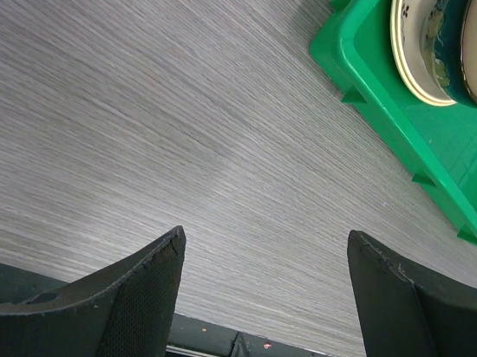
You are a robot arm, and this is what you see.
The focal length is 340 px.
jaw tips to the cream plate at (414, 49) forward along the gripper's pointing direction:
19 centimetres
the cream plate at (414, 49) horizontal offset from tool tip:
right by 12 centimetres
